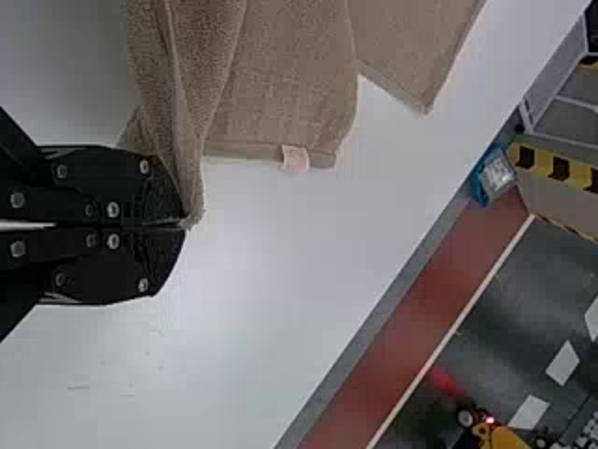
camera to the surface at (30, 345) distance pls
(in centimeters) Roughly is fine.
32 centimeters
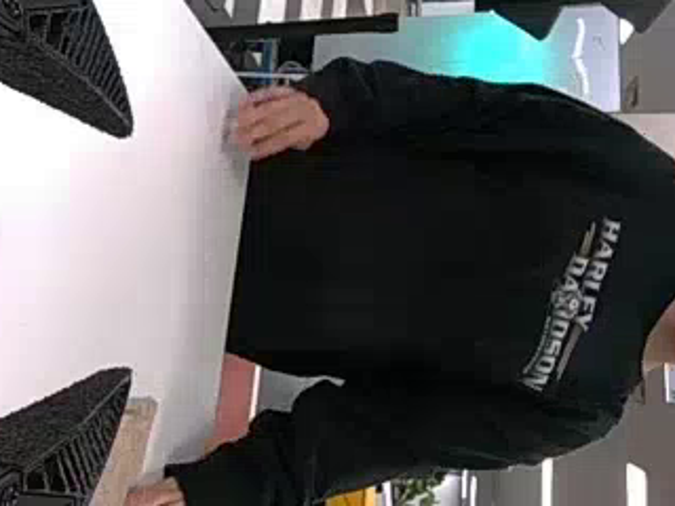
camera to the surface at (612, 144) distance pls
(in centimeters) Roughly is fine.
59 centimeters
